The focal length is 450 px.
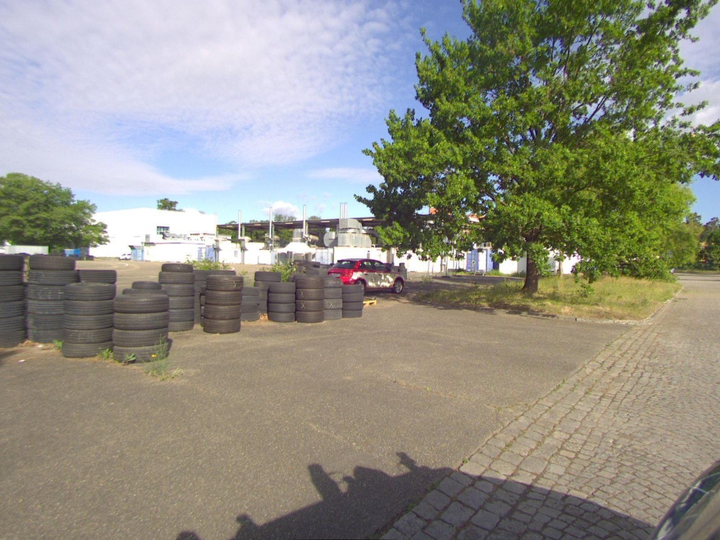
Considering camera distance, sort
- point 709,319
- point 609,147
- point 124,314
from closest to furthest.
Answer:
1. point 124,314
2. point 609,147
3. point 709,319

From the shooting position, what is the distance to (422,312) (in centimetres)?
1226

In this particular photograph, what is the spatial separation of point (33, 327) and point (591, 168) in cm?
1301

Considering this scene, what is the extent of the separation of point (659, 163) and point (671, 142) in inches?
24.5

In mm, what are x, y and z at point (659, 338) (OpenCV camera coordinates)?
(6342, 1388, 9712)

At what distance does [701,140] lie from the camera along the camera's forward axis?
40.0 ft

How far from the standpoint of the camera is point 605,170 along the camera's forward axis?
10844 mm

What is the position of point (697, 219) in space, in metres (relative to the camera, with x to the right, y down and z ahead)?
(24.09, -3.49, 32.78)

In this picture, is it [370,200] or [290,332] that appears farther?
[370,200]

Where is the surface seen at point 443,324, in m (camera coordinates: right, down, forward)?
(1.88, 1.18, 10.12)

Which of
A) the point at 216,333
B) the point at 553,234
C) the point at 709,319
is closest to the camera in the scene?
the point at 216,333

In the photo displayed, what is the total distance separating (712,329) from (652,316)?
215cm

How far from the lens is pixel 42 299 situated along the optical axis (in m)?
6.62

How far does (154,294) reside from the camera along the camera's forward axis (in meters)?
5.99

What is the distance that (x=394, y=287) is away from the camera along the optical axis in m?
19.2

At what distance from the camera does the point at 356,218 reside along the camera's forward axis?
61.2 metres

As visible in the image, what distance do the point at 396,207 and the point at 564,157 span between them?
524 centimetres

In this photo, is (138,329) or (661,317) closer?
(138,329)

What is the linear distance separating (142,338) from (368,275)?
12.7m

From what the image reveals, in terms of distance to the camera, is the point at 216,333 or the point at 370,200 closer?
the point at 216,333

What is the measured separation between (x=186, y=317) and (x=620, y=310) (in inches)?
455

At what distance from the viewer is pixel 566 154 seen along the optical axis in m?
12.6

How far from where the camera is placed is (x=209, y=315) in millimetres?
8084
